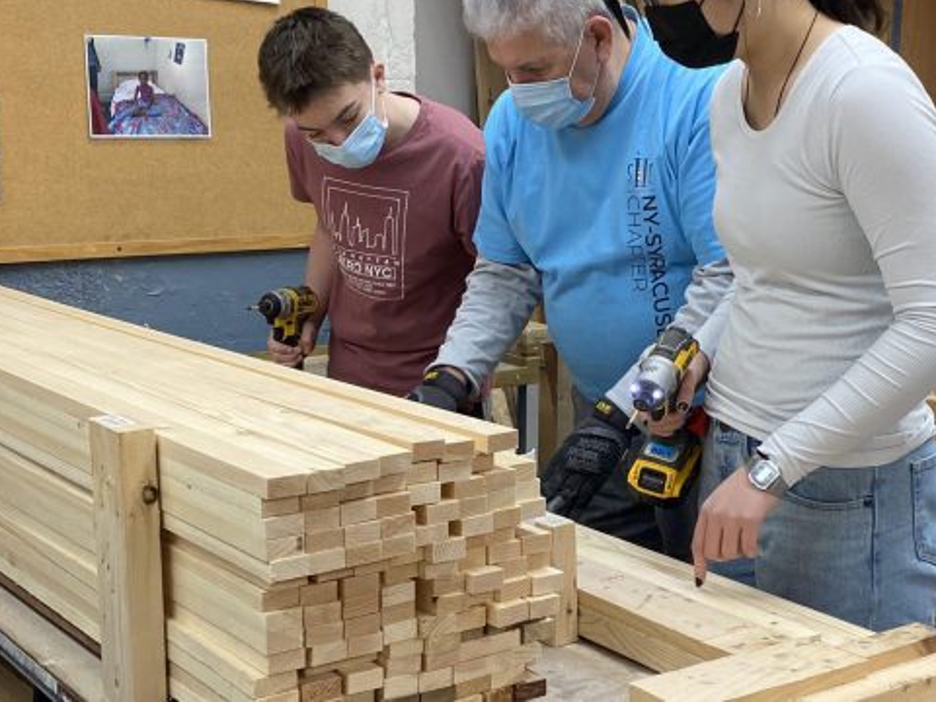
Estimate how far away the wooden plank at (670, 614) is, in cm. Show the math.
Opposite edges: (582, 561), (766, 646)
True size ≈ 25.5 cm
Size in the image = √((766 - 582)² + (646 - 561)²) = 203 px
Focal length ≈ 1220 px
Distance = focal length · true size / size in the image = 1220 · 25.5 / 203 = 153.3 cm
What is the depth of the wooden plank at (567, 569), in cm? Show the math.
Opposite edges: (555, 515), (563, 646)
True size ≈ 17.1 cm
Size in the image = √((563 - 555)² + (646 - 515)²) = 131 px
Distance = focal length · true size / size in the image = 1220 · 17.1 / 131 = 159.3 cm
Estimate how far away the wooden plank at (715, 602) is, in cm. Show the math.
Opposite edges: (576, 526), (869, 634)
True size ≈ 40.5 cm
Size in the image = √((869 - 576)² + (634 - 526)²) = 312 px
Distance = focal length · true size / size in the image = 1220 · 40.5 / 312 = 158.4 cm
